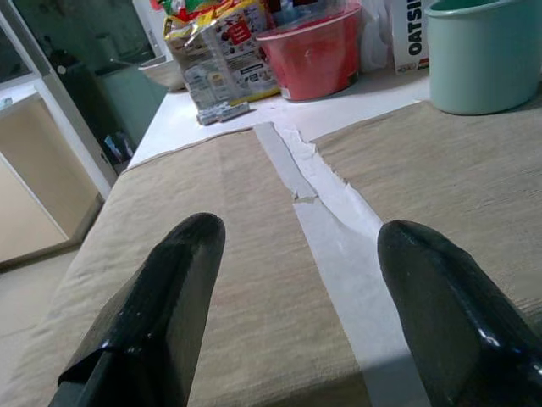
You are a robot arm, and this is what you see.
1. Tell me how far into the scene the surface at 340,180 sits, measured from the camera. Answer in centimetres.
24.6 centimetres
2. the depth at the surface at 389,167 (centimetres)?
23.8 centimetres
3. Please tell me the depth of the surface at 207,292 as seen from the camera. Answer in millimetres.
93 millimetres
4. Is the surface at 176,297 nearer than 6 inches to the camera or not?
yes
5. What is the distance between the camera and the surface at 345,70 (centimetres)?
39.4 centimetres
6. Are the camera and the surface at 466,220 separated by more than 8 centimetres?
yes
